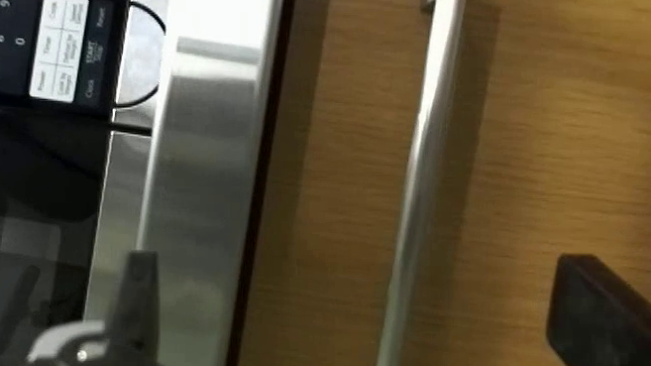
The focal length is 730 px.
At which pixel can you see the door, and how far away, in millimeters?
[565, 136], 278 millimeters

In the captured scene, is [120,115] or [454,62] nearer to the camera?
[454,62]

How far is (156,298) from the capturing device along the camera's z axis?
5.43 inches

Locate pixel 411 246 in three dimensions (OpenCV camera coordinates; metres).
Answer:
(0.027, 0.021, 0.244)

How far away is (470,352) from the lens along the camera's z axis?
0.28 meters

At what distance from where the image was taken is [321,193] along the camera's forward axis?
26.9cm

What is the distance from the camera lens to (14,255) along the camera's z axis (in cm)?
44.3

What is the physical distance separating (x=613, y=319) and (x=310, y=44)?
15.6cm

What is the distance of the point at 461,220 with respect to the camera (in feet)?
0.91

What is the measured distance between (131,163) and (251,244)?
207 millimetres

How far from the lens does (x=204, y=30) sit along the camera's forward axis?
243 millimetres

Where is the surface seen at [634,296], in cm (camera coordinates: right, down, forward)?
(5.6, 2.1, 14.5)

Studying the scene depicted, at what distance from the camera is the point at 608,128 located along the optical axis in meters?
0.28

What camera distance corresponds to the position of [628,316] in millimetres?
138

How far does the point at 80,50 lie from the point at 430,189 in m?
0.28

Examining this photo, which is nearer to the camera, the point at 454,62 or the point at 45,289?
the point at 454,62

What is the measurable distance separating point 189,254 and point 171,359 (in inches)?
1.45
